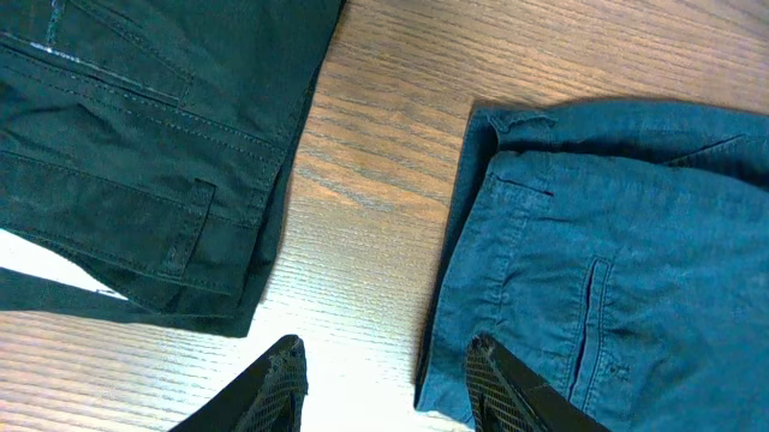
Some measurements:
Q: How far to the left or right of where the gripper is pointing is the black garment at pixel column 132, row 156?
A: Left: 13.1 centimeters
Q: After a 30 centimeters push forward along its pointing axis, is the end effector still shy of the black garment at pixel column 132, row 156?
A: Nope
